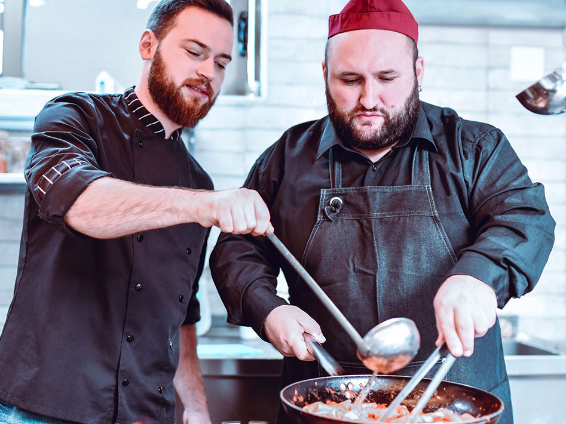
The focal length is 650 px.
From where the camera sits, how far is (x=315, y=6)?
119 inches

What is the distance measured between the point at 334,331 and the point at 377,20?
72cm

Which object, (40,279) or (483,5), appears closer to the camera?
(40,279)

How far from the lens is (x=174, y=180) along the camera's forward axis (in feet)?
5.44

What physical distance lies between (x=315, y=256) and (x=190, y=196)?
0.40 meters

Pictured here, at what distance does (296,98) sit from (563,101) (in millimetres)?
1451

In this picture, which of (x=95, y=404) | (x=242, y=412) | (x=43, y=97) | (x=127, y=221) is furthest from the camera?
(x=43, y=97)

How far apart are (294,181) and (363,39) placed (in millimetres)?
364

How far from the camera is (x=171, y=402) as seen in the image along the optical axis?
1572 millimetres

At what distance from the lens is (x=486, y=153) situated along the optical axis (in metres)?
1.48

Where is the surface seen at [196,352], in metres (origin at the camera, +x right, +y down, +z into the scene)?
(-0.24, 0.38, 1.76)

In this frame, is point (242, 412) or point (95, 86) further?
point (95, 86)

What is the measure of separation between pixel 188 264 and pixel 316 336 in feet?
1.65

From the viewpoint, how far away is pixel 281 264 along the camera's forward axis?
1603 mm

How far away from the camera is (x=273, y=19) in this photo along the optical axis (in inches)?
119

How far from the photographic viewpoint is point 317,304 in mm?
1494

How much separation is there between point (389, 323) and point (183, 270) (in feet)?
2.16

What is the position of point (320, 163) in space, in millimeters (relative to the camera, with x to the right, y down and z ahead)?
(91, -118, 1574)

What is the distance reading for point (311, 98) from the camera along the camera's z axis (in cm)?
300

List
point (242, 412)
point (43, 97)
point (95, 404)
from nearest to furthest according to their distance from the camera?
point (95, 404), point (242, 412), point (43, 97)

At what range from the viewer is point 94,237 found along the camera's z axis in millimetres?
1225

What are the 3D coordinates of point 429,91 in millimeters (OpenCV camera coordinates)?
(688, -569, 3063)

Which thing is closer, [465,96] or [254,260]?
[254,260]
